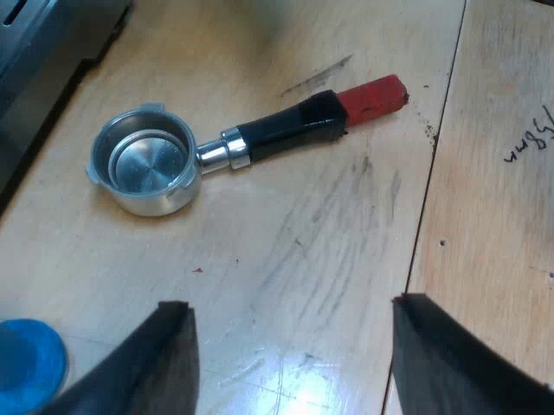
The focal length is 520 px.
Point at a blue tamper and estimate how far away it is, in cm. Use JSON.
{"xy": [26, 363], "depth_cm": 25.6}
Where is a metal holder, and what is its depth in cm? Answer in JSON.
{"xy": [242, 143], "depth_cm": 32.7}
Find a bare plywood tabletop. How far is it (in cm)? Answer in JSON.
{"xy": [329, 259], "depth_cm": 32.2}
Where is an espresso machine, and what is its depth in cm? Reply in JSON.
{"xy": [35, 43], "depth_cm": 31.0}
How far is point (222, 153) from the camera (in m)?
0.328
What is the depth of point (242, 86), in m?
0.377
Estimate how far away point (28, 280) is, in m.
0.302
